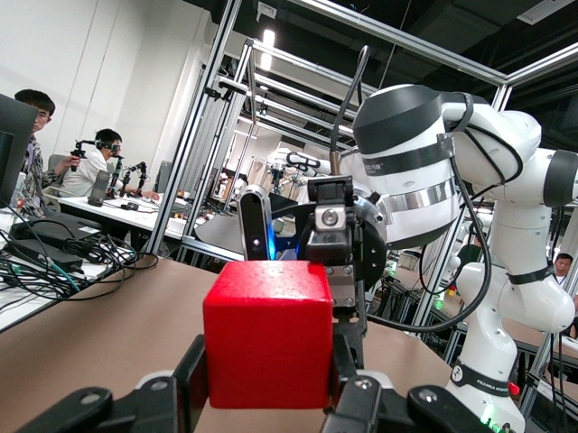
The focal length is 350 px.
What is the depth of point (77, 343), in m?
0.677
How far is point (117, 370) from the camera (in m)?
0.636
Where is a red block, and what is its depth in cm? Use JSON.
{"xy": [265, 308], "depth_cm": 13.5}
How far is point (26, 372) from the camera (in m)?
0.559
